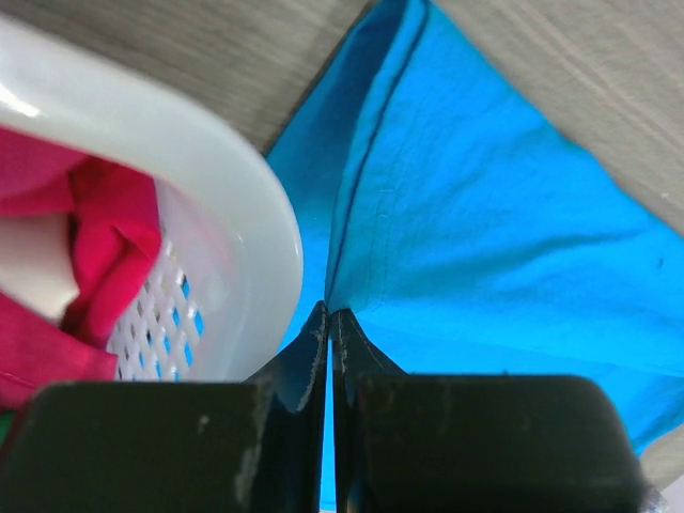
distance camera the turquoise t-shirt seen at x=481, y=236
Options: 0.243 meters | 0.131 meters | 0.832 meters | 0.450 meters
0.243 meters
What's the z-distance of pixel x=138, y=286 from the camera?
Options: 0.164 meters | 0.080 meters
0.164 meters
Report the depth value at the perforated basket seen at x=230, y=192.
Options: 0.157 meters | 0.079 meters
0.079 meters
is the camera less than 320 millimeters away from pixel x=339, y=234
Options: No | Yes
Yes
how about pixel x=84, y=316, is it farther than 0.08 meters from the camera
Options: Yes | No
Yes
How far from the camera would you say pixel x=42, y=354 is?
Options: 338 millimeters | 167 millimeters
167 millimeters
